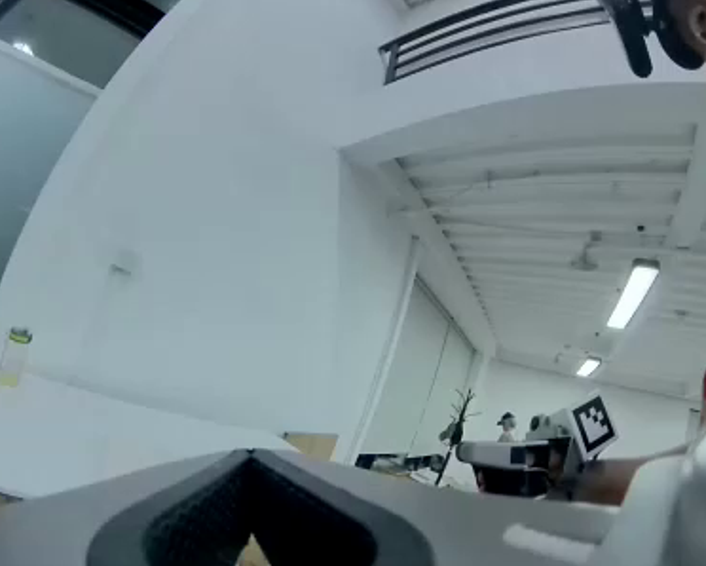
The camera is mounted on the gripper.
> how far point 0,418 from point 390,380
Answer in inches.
111.8 in
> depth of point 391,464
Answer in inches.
125.3 in
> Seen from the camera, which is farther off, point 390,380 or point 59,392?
point 390,380
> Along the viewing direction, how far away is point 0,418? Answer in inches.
10.2 in
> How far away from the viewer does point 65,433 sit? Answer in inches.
14.9 in
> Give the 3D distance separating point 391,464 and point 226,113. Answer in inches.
147.5 in
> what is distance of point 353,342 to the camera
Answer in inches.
77.4 in
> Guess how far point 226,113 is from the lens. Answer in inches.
44.7 in
